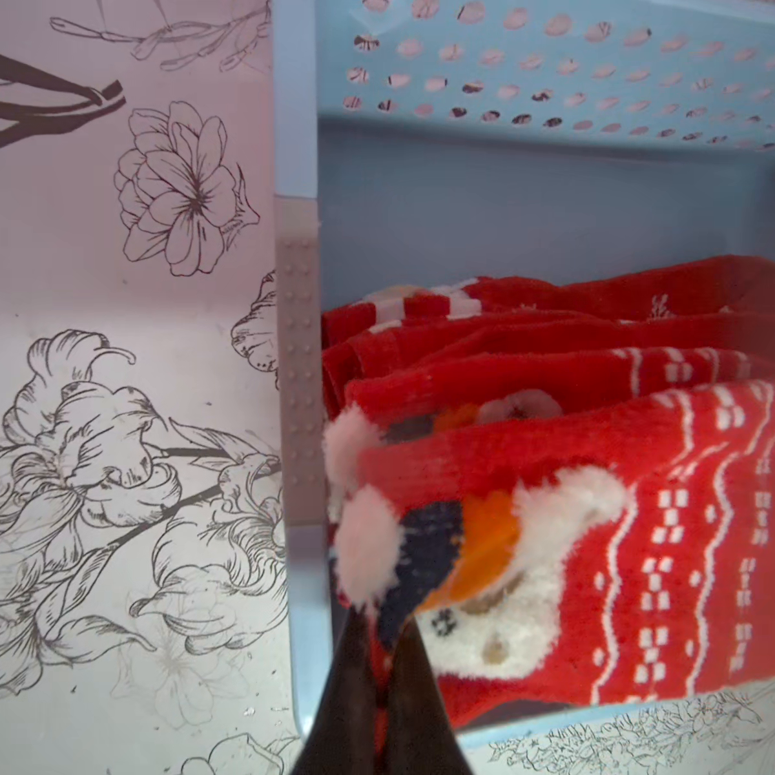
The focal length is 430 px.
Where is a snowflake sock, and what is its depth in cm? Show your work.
Location: (702, 539)
Edge pixels: (669, 390), (705, 691)
Apparent size = sqrt((705 - 669)^2 + (691 - 390)^2) = 303 px
Physical size ≈ 7.6 cm
Depth = focal length * physical size / apparent size = 430 * 7.6 / 303 = 10.8 cm
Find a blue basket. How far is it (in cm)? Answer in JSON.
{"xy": [573, 141], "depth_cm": 20.3}
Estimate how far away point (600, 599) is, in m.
0.10
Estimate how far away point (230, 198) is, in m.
0.18
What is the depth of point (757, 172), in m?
0.23
